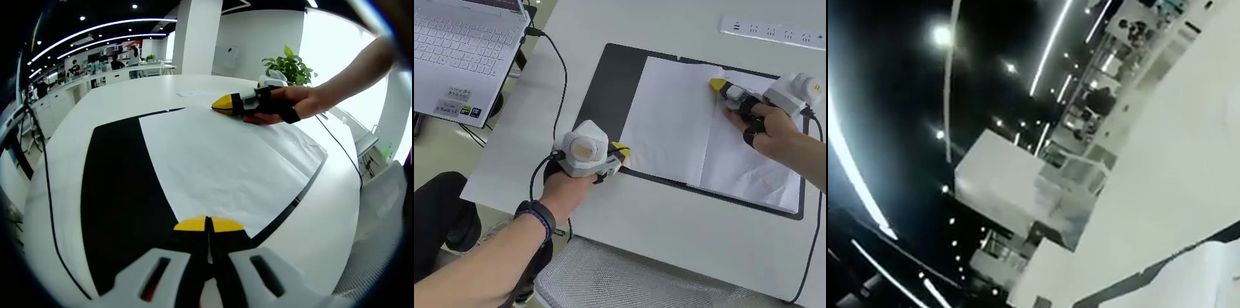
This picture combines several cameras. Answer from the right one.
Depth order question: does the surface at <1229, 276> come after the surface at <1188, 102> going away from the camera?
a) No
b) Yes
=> a
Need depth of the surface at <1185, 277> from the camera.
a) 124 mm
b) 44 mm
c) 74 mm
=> a
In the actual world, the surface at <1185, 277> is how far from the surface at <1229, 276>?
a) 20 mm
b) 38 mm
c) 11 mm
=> b
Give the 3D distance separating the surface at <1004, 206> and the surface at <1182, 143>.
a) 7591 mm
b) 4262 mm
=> b
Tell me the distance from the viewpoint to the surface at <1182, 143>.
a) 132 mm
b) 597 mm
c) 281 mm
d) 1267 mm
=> c
